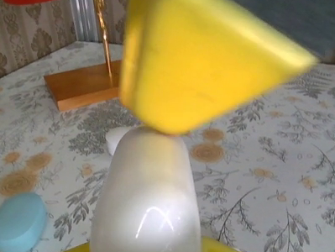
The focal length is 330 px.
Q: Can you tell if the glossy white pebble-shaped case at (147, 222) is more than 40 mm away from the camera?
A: Yes
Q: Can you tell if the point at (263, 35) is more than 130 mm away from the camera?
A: No
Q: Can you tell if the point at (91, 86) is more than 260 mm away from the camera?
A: Yes
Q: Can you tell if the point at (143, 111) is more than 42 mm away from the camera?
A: Yes
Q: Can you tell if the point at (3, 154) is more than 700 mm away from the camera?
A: No
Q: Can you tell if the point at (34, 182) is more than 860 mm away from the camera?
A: No
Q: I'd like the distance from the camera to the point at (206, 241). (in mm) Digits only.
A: 81
